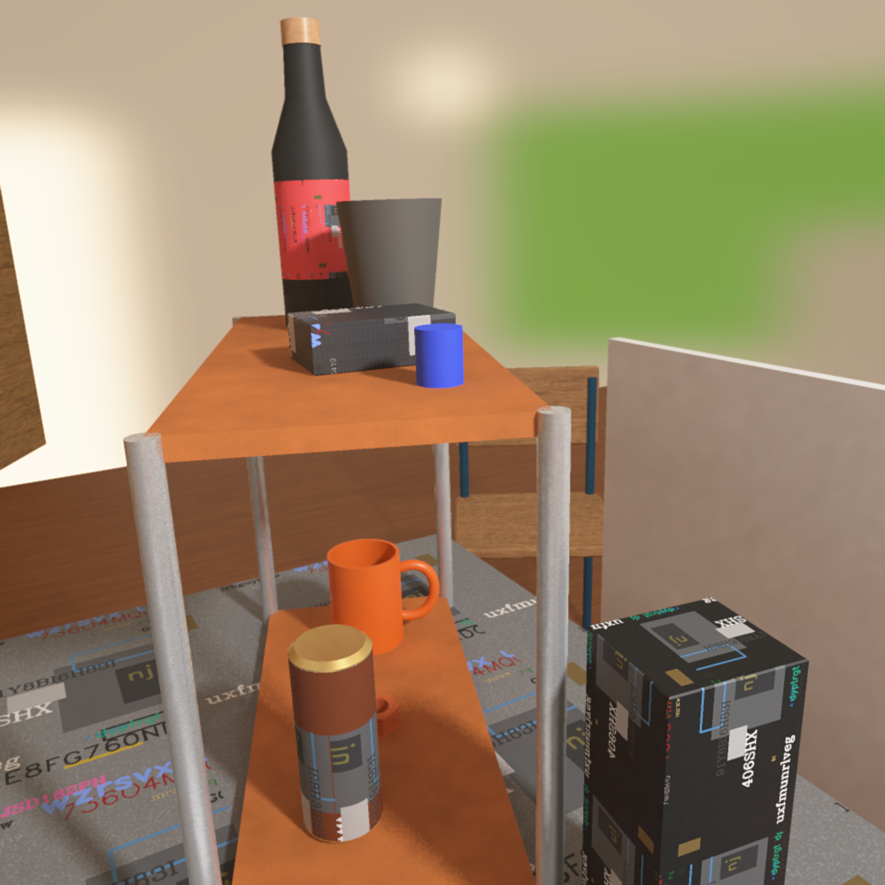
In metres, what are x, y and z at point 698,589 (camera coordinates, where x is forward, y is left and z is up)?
(1.044, -0.335, -0.193)

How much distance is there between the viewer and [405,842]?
20.45 inches

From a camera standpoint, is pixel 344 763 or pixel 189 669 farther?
pixel 344 763

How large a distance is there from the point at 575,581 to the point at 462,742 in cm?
233.1

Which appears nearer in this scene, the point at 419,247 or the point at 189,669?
the point at 189,669

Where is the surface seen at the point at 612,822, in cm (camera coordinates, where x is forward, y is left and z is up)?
(39.9, -8.5, -19.0)

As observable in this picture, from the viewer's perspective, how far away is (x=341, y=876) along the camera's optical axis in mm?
494

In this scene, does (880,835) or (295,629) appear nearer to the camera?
(880,835)

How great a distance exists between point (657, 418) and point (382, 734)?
60.7 cm

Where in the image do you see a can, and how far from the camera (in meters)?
(336, 732), 0.492 meters

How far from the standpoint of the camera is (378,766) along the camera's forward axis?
1.722 ft

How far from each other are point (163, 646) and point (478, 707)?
35.3cm

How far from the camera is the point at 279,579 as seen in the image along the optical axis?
0.926 m

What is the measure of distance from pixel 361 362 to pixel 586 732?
0.239 meters

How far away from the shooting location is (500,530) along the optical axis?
217.2 cm

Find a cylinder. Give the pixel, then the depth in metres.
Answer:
(439,355), 0.417 metres

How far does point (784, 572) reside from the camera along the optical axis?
3.008 ft

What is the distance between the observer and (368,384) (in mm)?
436

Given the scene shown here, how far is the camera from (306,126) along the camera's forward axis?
0.609 meters
